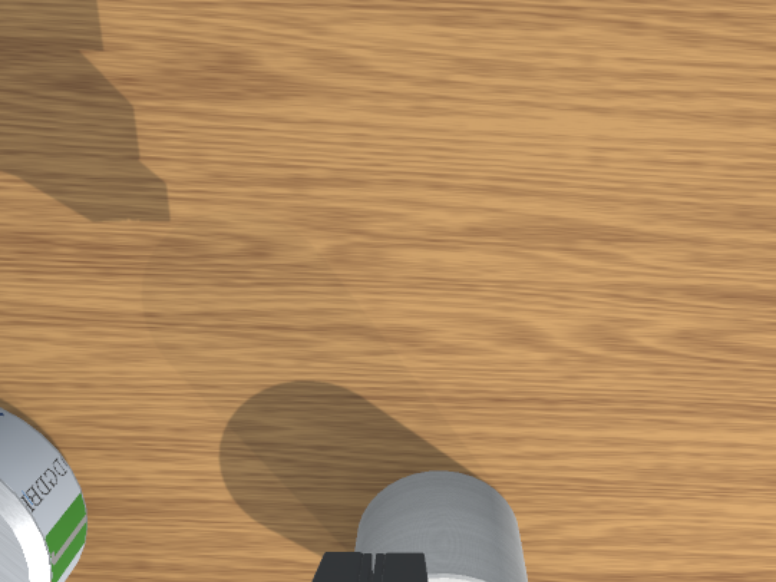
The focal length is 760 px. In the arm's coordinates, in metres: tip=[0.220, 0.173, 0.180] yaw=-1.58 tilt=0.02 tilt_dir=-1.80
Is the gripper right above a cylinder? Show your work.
Cylinder: pixel (459, 552)
Spot straight below the gripper: (394, 391)
Gap right in the image ~ 0.020 m
Gap up in the image ~ -0.030 m
Image right, in the arm's axes = (cos(yaw), sin(yaw)) = (cos(-1.58), sin(-1.58)) = (-0.009, -1.000)
Image up, in the arm's axes = (-sin(yaw), cos(yaw)) = (1.000, -0.009)
Move = gap right * image right + gap up * image up = 0.020 * (-0.009, -1.000) + (-0.030) * (1.000, -0.009) = (-0.030, -0.020) m
Target = tip + move = (0.220, 0.173) + (-0.030, -0.020) = (0.190, 0.153) m
Distance to move = sqrt((-0.030)**2 + (-0.020)**2) = 0.036 m
Lined up (within 0.02 m)? 0.036 >= 0.02, so no
